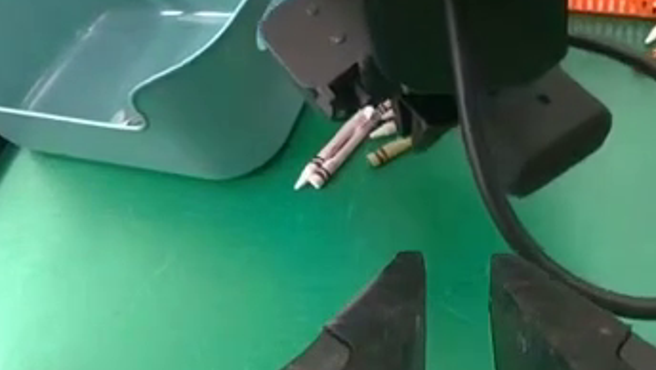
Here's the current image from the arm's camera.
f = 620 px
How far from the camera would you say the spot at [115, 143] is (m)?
The range from the camera to the spot at [115, 143] is 0.403 m.
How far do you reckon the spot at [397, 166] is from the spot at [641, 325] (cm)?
Going straight from the spot at [397, 166] to the spot at [641, 325] covers 16.9 cm.
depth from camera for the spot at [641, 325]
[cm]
Along the camera's viewing axis, the spot at [641, 325] is 29.1 cm out.
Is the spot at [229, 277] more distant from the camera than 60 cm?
No.
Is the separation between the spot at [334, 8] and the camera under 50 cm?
Yes.
